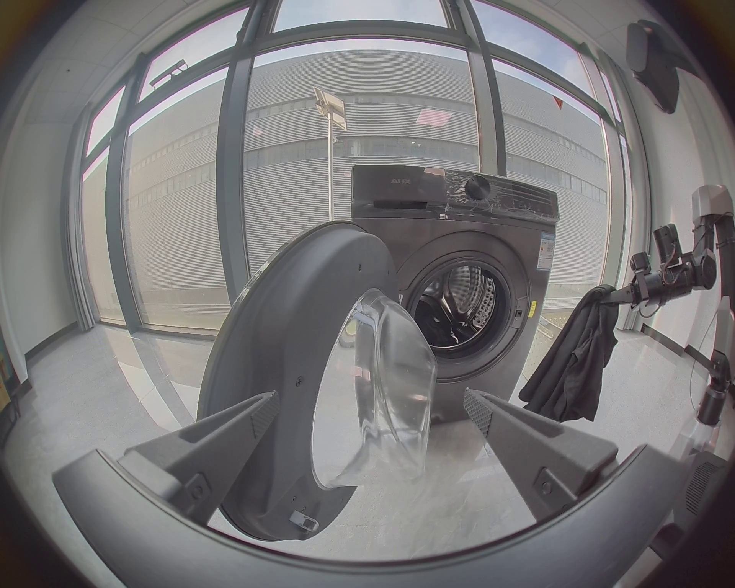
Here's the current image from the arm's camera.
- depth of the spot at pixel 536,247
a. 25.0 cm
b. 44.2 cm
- b.
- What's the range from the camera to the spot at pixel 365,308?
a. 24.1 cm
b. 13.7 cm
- a.
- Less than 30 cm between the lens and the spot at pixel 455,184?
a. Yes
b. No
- b.
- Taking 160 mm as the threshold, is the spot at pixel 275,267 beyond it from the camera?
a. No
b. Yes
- a.
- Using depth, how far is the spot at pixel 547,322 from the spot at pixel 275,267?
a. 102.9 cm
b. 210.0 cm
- a.
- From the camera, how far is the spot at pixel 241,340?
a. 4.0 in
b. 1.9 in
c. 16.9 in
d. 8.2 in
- a.
